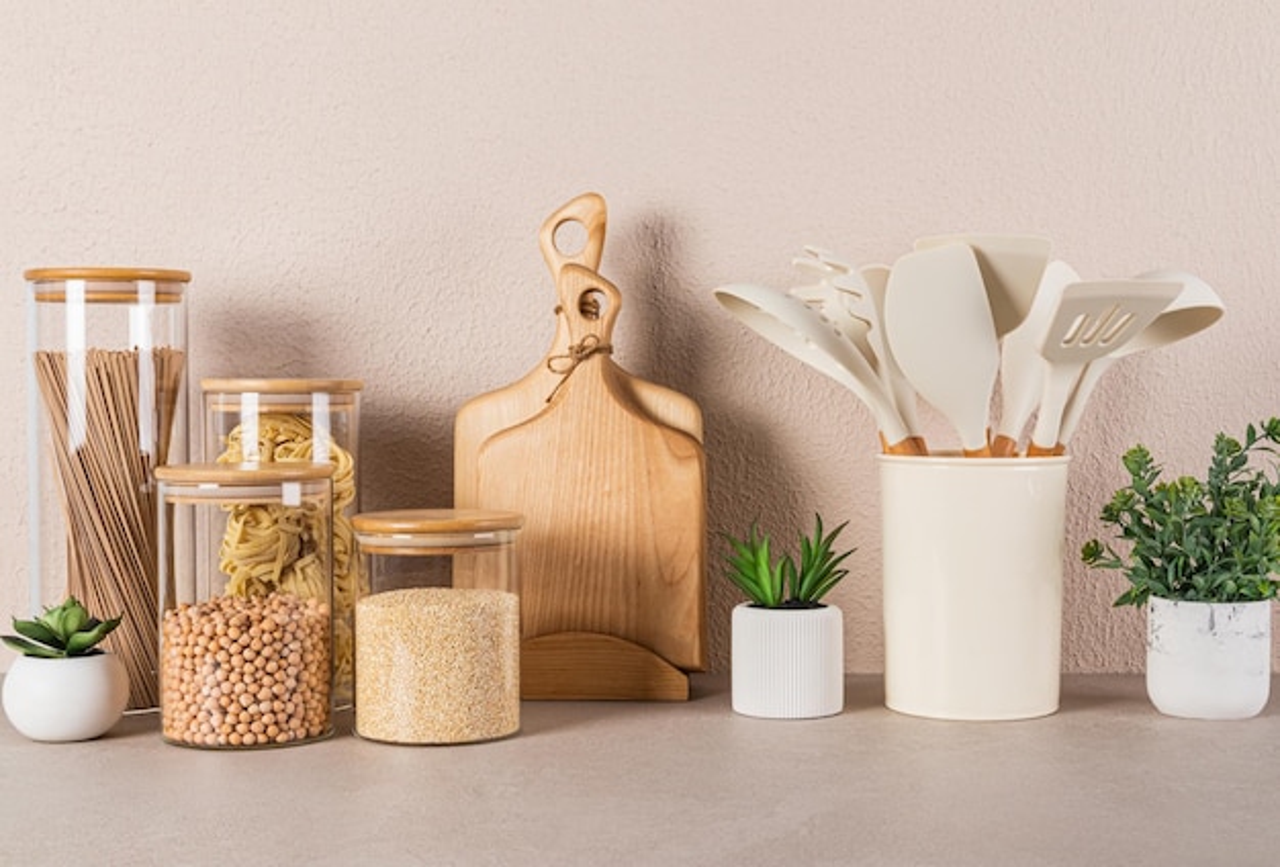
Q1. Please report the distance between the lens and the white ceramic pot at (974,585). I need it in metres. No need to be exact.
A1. 1.4

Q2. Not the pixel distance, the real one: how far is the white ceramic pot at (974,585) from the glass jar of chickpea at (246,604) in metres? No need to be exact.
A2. 0.4

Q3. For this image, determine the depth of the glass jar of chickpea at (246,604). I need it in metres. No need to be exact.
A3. 1.4

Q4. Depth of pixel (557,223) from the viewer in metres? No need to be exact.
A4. 1.5

